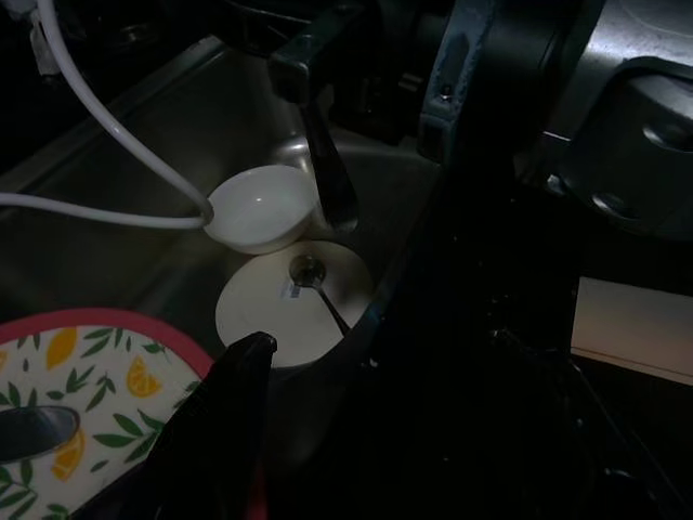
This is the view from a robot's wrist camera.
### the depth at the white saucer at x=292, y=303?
Roughly 49.1 centimetres from the viewpoint.

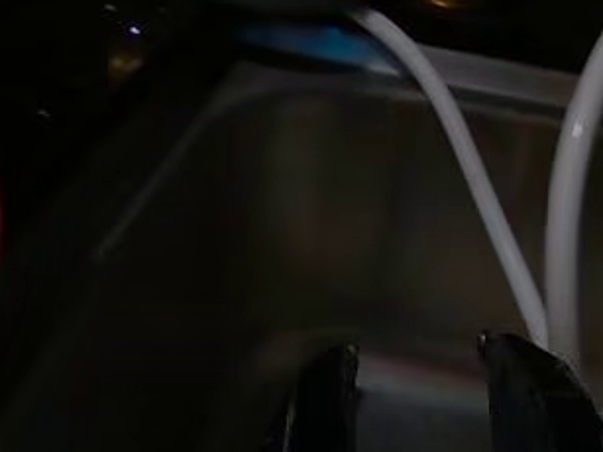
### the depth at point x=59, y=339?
Roughly 23.7 centimetres from the viewpoint.

